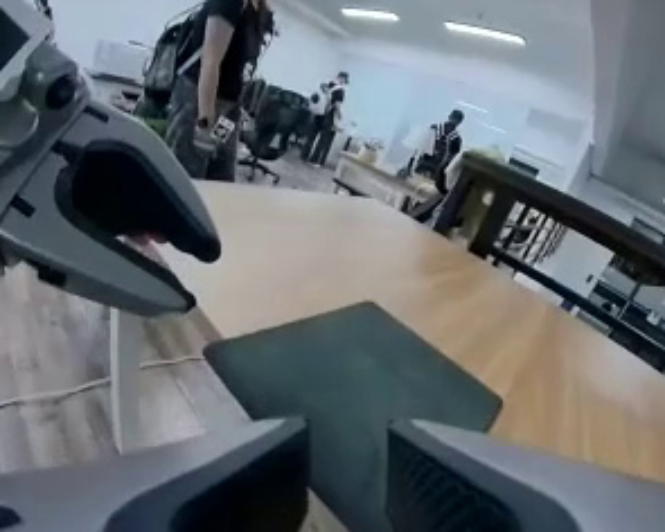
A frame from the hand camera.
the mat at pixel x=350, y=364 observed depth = 30.3 centimeters
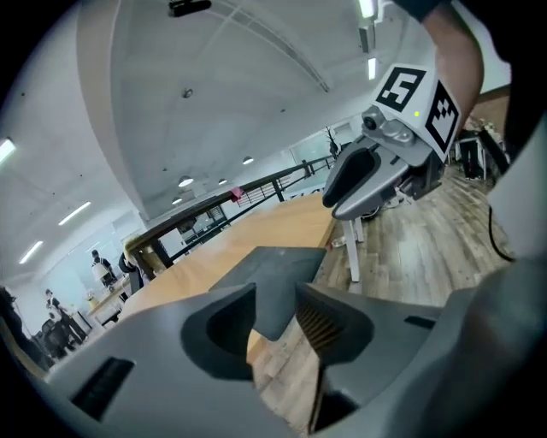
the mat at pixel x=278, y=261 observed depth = 29.7 centimeters
